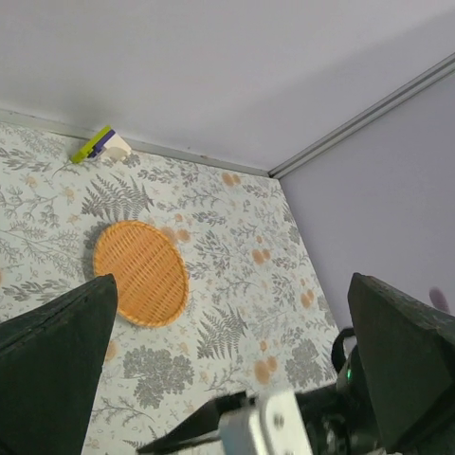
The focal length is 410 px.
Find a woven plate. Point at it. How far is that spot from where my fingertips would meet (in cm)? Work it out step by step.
Where the fingertips would meet: pixel (233, 283), depth: about 14.9 cm
Woven plate: pixel (136, 255), depth: about 65.8 cm
Ahead = object depth - fingertip depth = 65.8 - 14.9 = 50.9 cm
Right of the fingertips: about -16.6 cm
Down from the fingertips: about 2.0 cm
Straight-line distance = sqrt(ahead^2 + right^2 + down^2) = sqrt(50.9^2 + (-16.6)^2 + 2.0^2) = 53.6 cm
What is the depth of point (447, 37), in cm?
85.4
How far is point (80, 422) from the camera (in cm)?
11.3
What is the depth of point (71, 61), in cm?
57.1
